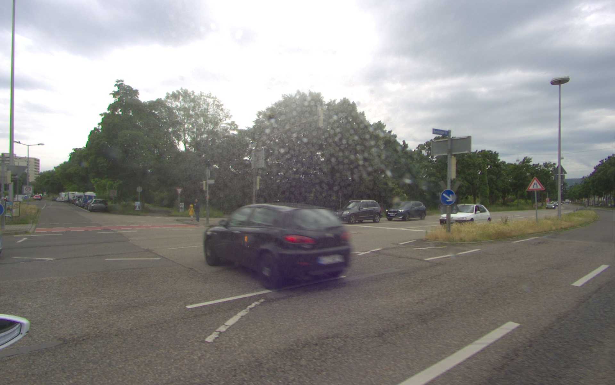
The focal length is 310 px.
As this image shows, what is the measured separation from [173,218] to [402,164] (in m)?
27.9

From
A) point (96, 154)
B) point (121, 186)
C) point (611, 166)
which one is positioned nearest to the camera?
point (96, 154)

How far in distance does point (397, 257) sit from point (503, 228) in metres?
7.24

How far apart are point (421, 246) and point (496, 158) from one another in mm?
69291

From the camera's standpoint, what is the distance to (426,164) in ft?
176

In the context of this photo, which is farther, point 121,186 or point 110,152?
point 121,186

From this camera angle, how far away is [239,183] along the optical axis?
36614 mm

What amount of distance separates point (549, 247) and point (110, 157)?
42562mm

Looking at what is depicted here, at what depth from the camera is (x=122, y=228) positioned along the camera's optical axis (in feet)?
54.9

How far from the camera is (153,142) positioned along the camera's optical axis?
3534cm

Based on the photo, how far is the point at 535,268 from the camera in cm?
735

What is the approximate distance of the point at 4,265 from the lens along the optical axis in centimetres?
739

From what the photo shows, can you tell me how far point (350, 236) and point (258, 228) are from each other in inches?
67.7

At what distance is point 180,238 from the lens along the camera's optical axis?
1277cm

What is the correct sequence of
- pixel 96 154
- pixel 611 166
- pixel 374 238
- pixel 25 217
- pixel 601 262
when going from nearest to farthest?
pixel 601 262 → pixel 374 238 → pixel 25 217 → pixel 96 154 → pixel 611 166

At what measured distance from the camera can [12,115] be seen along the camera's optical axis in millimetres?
19311

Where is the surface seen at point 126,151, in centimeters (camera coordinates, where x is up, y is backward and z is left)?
(495, -3460, 1998)

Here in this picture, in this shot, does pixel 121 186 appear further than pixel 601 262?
Yes

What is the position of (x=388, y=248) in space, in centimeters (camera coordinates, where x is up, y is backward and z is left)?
(-154, -1002, -256)

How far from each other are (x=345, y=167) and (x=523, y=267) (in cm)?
2843

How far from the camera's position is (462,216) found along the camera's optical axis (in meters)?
17.4

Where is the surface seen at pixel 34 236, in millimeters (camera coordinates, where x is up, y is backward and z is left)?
(-1485, -12685, 11036)

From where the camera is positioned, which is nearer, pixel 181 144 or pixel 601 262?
pixel 601 262
